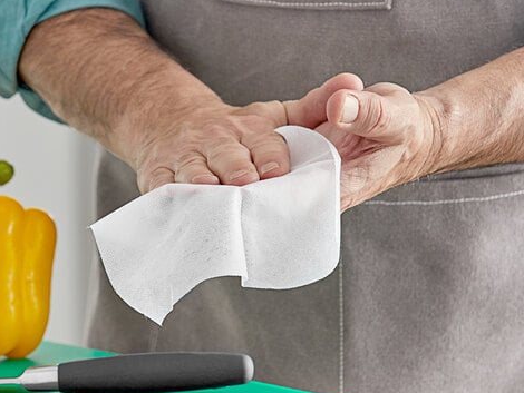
Could you estimate how far the white sanitizing wipe is from the camera? Answer: Roughly 1040 millimetres.
How much length does the black knife handle have? Answer: Roughly 109 millimetres.
What would you say the width of the black knife handle is? Answer: Roughly 21 millimetres.
Give me the depth of the black knife handle. Answer: Roughly 1084 millimetres.
